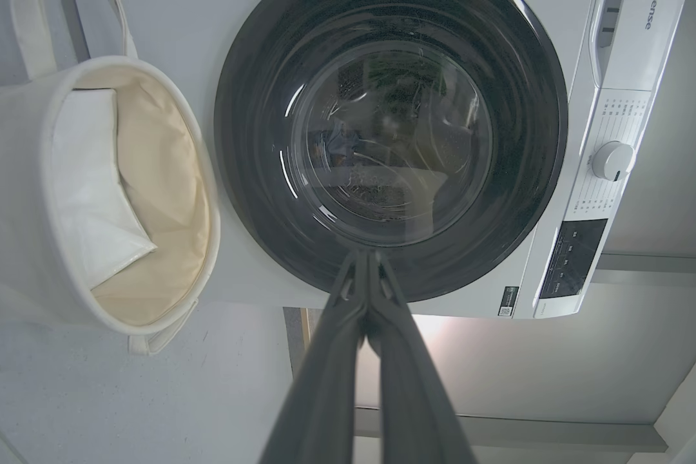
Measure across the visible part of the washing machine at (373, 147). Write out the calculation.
Physical size ≈ 58.1 cm
Opposite edges: (214, 139), (635, 161)
Size in the image = √((635 − 214)² + (161 − 139)²) = 422 px
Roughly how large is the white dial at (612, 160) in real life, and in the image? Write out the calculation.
Physical size ≈ 5.2 cm
Opposite edges: (595, 154), (632, 167)
Size in the image = √((632 − 595)² + (167 − 154)²) = 39 px
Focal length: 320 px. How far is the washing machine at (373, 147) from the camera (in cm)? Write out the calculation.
Depth = focal length × physical size / size in the image = 320 × 58.1 / 422 = 44.1 cm
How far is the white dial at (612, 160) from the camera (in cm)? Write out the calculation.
Depth = focal length × physical size / size in the image = 320 × 5.2 / 39 = 42.7 cm
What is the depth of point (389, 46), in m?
0.422
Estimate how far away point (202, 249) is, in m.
0.490
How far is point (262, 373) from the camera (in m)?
1.263
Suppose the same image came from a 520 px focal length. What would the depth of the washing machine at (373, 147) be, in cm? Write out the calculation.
Depth = focal length × physical size / size in the image = 520 × 58.1 / 422 = 71.6 cm
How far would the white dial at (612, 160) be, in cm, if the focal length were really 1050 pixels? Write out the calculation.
Depth = focal length × physical size / size in the image = 1050 × 5.2 / 39 = 140.0 cm
